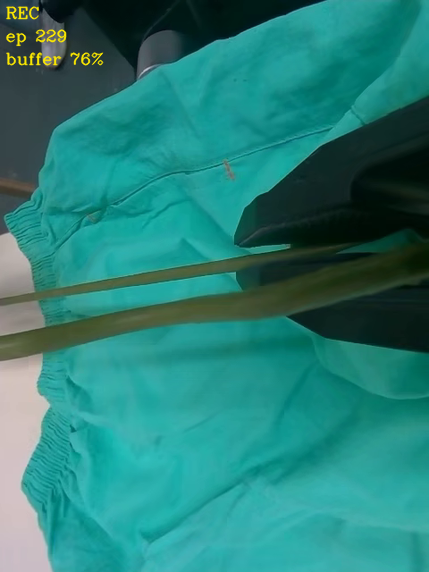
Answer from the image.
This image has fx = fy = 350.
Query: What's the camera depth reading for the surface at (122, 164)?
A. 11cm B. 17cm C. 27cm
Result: B. 17cm
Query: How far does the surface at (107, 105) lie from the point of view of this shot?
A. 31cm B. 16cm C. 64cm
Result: B. 16cm
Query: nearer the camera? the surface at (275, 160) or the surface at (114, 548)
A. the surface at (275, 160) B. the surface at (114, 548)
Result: A. the surface at (275, 160)
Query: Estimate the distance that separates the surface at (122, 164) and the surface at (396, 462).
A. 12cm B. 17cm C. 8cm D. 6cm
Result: B. 17cm
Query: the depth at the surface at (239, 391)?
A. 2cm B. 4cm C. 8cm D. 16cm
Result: D. 16cm
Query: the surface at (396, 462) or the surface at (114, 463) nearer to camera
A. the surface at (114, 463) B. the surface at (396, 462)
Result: B. the surface at (396, 462)
